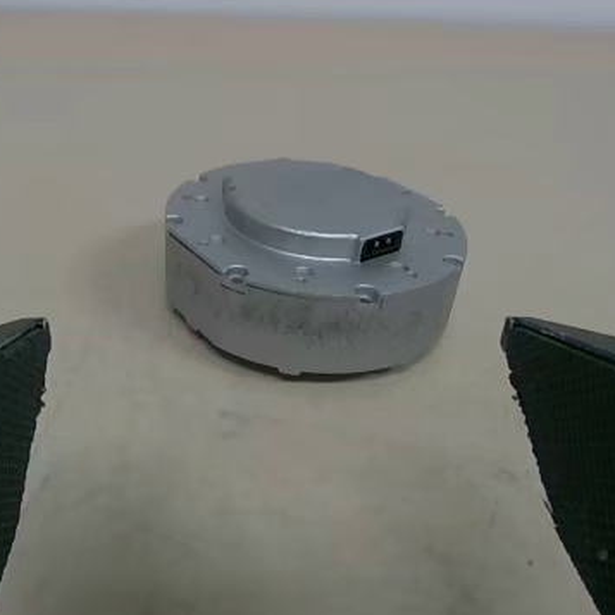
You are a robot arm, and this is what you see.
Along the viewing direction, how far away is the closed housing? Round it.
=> 18 cm
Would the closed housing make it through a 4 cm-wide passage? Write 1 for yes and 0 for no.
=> 0
